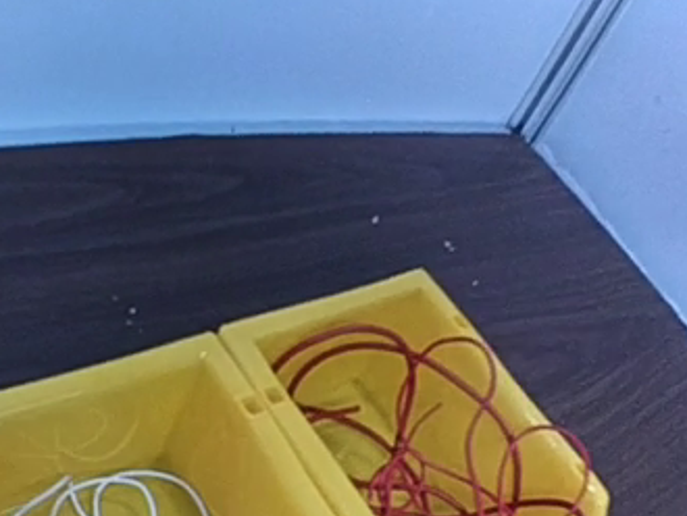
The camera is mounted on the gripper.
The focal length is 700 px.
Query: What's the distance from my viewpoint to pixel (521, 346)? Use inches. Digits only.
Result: 18.1
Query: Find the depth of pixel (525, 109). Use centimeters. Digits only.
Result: 73.7
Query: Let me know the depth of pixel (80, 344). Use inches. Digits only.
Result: 12.6
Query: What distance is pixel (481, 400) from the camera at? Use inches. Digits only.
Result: 11.7
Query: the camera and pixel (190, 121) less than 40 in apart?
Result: Yes.
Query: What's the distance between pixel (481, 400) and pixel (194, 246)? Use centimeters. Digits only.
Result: 19.1
